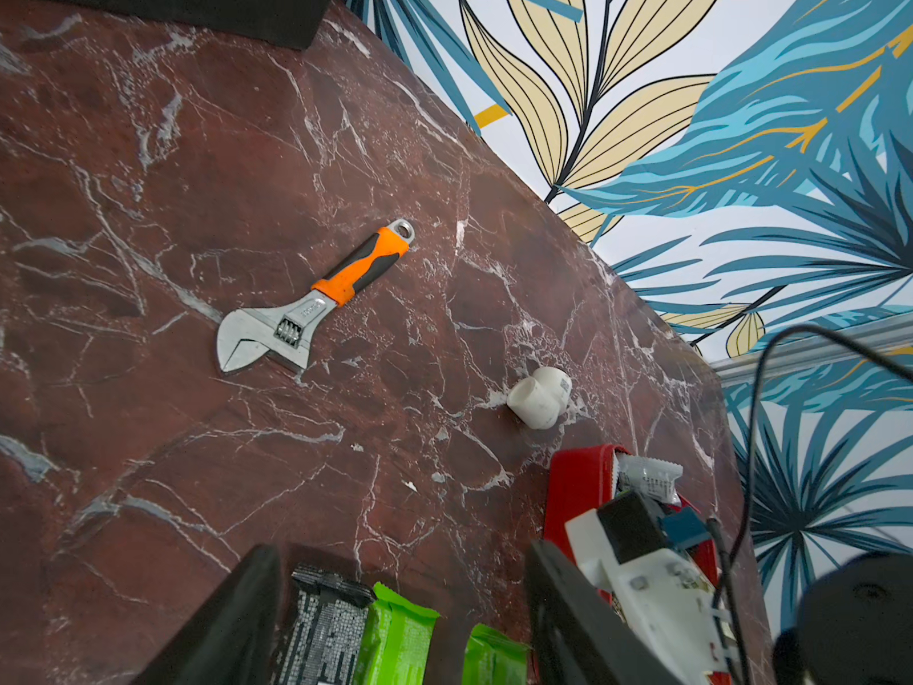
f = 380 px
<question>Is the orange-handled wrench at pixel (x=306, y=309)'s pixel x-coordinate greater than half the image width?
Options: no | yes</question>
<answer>no</answer>
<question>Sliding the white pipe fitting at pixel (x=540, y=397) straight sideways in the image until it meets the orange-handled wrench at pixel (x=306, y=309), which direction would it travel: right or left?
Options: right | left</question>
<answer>left</answer>
